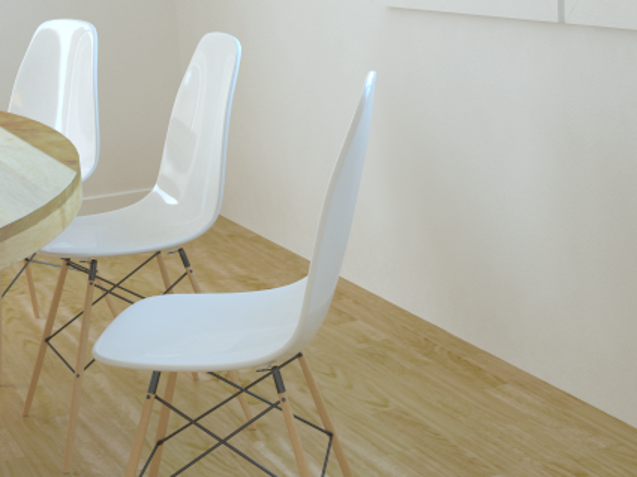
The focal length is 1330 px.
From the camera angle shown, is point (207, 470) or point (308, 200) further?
point (308, 200)

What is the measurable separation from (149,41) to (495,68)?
2464 mm

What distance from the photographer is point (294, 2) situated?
4329 millimetres

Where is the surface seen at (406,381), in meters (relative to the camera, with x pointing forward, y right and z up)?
(3.35, 0.22, -0.36)

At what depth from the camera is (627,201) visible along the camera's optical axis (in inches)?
112

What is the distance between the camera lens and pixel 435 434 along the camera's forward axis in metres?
3.00

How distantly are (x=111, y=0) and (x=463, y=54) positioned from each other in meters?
2.32

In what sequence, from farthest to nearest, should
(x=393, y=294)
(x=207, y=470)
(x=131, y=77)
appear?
1. (x=131, y=77)
2. (x=393, y=294)
3. (x=207, y=470)

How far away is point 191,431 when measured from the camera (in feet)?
10.3

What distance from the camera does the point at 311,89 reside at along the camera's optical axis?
432cm

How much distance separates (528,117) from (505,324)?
0.57 meters

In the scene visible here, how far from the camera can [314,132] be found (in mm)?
4353

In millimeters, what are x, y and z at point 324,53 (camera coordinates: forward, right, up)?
(4178, 20, 584)

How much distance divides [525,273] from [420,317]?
62 cm

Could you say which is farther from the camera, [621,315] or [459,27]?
[459,27]

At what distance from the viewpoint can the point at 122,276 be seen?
4510 mm

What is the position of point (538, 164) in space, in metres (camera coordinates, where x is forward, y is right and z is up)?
(3.15, 0.53, 0.18)

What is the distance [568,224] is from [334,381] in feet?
2.42

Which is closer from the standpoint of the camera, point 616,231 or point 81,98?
point 616,231

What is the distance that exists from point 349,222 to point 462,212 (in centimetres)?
136

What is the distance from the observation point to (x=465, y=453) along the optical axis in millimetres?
2886

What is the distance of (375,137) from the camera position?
3.94 metres

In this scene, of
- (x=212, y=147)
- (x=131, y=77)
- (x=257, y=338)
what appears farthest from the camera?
(x=131, y=77)
